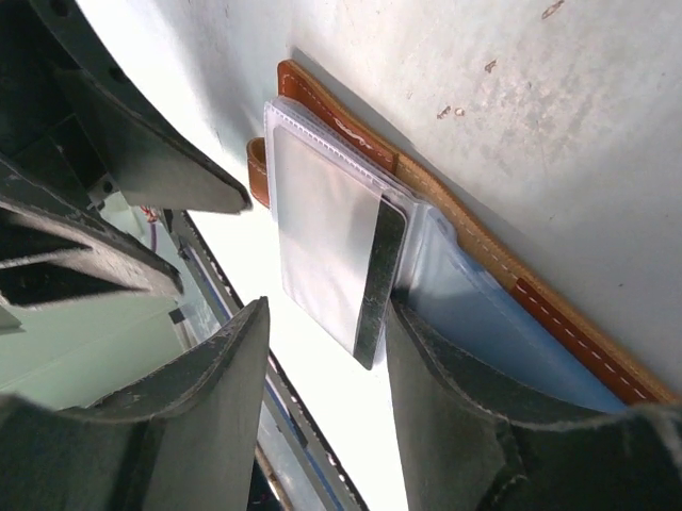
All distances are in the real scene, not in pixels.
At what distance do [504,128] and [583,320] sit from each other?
41 mm

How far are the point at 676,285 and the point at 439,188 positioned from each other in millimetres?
51

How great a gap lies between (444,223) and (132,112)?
0.496 feet

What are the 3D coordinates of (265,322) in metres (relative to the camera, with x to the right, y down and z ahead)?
(-0.022, 0.019, 0.134)

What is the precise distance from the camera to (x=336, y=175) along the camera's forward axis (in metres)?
0.13

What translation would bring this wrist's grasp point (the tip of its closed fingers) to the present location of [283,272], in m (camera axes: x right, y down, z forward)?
(-0.020, -0.010, 0.044)

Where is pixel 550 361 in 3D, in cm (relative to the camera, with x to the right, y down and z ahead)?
(4.4, 2.2, 9.7)

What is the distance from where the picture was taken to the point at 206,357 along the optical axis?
3.71 inches

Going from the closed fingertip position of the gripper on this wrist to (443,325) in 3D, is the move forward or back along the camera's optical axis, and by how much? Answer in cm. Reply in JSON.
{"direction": "back", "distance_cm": 2.6}

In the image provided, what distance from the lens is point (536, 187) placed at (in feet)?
0.29

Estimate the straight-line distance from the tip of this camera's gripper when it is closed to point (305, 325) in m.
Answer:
0.11

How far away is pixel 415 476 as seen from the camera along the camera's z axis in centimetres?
10.0

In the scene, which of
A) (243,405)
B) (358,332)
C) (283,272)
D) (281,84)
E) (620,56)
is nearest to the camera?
(620,56)

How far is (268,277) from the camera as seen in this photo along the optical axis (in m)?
0.28

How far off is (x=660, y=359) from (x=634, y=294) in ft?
0.04

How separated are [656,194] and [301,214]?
10.6cm

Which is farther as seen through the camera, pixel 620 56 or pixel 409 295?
pixel 409 295

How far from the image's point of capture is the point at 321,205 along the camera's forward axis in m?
0.14

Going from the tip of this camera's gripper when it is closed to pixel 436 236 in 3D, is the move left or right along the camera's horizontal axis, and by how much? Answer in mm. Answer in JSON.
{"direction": "right", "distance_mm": 27}

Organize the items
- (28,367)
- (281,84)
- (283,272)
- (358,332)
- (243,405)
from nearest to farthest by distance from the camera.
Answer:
(243,405), (281,84), (358,332), (283,272), (28,367)

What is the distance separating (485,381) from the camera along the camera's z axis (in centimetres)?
8.3

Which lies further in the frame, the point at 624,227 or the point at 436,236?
the point at 436,236

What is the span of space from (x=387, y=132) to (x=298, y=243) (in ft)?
0.21

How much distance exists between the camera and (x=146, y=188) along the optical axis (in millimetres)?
223

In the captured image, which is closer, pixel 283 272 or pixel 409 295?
pixel 409 295

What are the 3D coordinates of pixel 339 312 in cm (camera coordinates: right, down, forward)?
(-0.1, 2.1, 17.3)

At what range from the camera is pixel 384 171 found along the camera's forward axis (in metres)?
0.12
